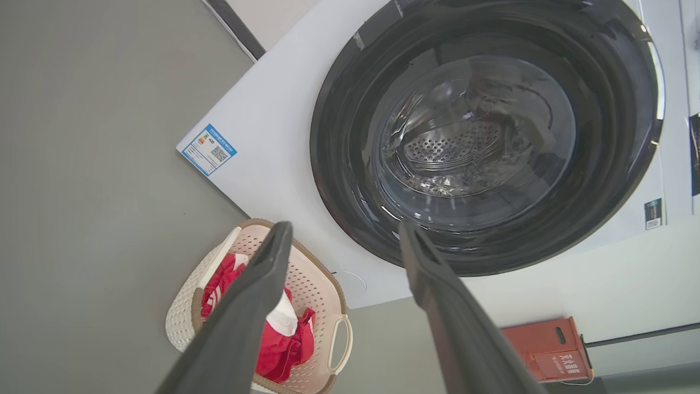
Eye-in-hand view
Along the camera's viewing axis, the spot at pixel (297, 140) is 0.471 m out.
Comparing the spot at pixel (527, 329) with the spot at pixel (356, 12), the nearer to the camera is the spot at pixel (356, 12).
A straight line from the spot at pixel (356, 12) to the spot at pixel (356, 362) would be 0.818 m long.
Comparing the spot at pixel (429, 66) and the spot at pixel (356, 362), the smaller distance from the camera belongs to the spot at pixel (429, 66).
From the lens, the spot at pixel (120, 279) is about 0.400 m away.
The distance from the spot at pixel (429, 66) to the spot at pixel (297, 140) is 0.235 m.
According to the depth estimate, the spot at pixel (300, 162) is 0.498 m from the camera.
